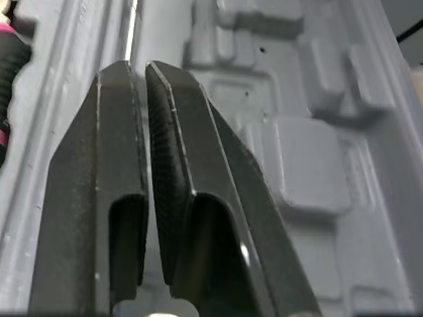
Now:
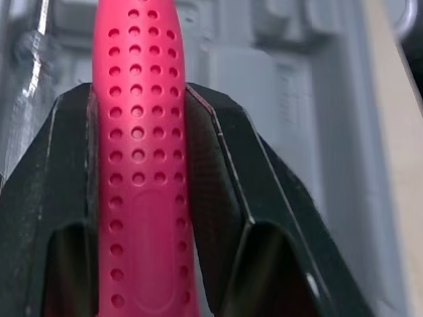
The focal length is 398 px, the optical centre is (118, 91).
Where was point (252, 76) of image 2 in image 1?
[315, 142]
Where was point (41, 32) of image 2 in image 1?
hidden
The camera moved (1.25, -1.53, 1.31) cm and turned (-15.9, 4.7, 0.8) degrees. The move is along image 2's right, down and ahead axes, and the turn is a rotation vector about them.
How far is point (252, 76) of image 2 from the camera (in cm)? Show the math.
In image 1: (315, 142)
Lens distortion: small
Corrected for the turn = (315, 142) rotated by (15.9, -4.7, -0.8) degrees = (276, 28)
Shift in y = 28 - 76 = -48 px
Pixels from centre = 28 - 91 = -63 px
Depth = (focal length * move down - pixels from centre * move ahead) / shift = (398 * (-1.53) - (-63) * 1.31) / (-48) = (-608.94 - (-82.53)) / (-48) = -526.41 / (-48) = 11.0 cm
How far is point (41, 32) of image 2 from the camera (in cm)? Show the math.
In image 1: hidden, so can't triangulate
Estimated depth: about 11.5 cm
